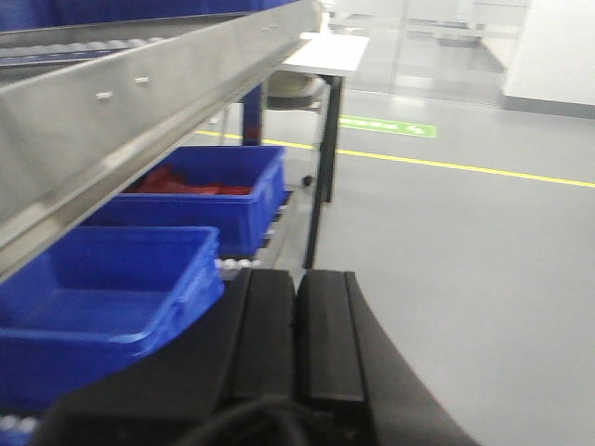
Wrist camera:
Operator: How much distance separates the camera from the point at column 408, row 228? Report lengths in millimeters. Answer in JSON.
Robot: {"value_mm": 2040}
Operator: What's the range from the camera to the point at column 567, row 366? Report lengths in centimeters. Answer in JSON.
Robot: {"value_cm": 136.9}
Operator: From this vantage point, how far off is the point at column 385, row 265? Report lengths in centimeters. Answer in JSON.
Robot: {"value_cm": 182.9}
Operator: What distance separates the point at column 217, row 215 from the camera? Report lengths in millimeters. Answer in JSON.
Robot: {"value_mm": 1080}
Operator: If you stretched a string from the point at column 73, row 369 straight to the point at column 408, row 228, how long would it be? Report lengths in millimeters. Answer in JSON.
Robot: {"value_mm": 1570}
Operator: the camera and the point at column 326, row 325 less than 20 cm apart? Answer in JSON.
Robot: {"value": true}
